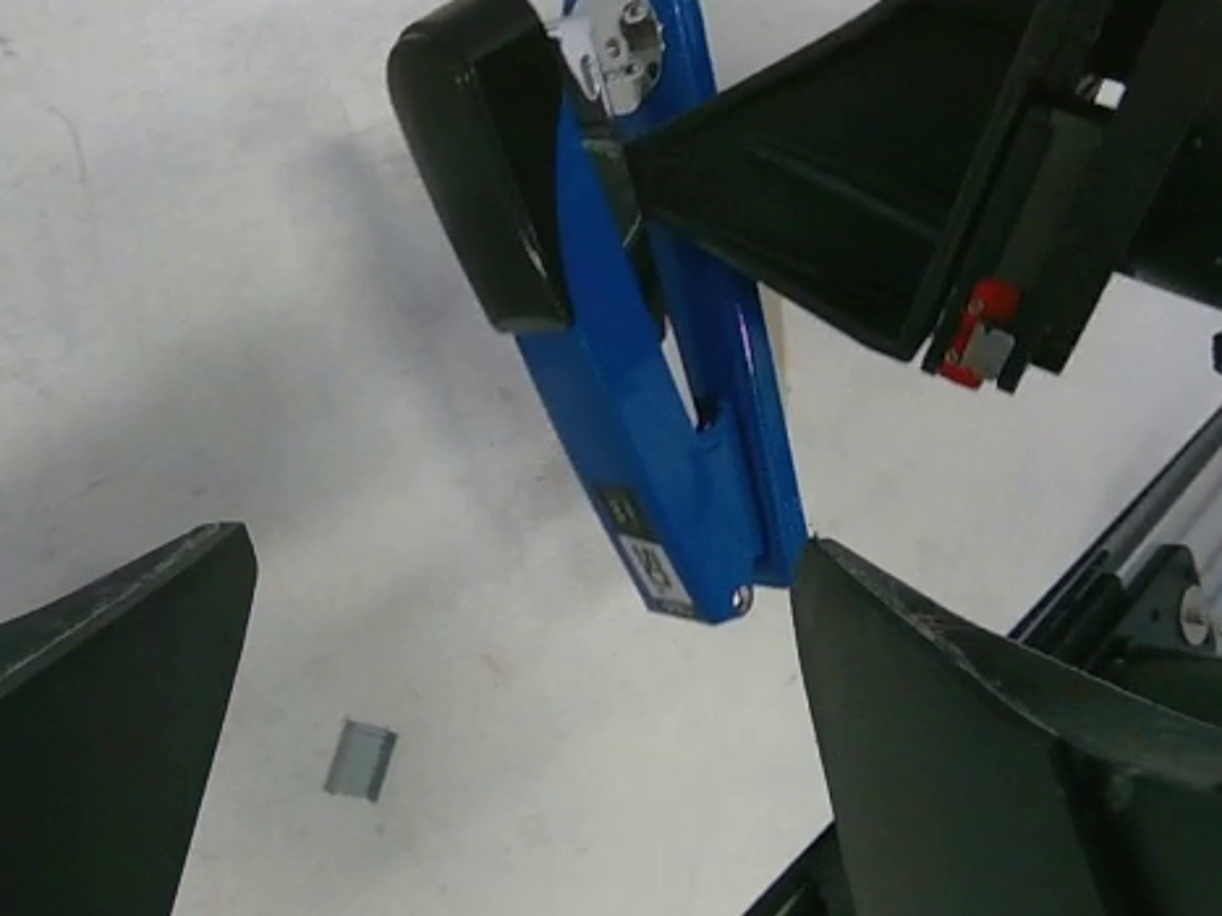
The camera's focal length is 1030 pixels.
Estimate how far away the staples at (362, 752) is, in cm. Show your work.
Real span ≈ 1.9 cm
Opposite edges: (349, 797), (372, 724)
Span in pixels = √((372 - 349)² + (797 - 724)²) = 77 px
Depth = focal length × real span / span in pixels = 1030 × 1.9 / 77 = 25.4 cm
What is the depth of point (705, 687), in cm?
33.4
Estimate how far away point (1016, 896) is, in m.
0.077
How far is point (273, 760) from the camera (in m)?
0.252
